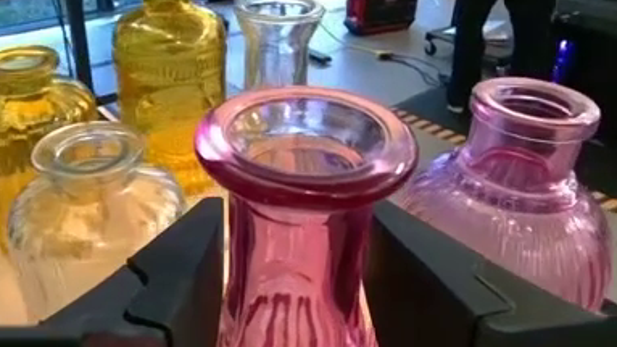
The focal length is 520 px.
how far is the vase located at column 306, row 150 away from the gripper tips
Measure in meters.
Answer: 0.018
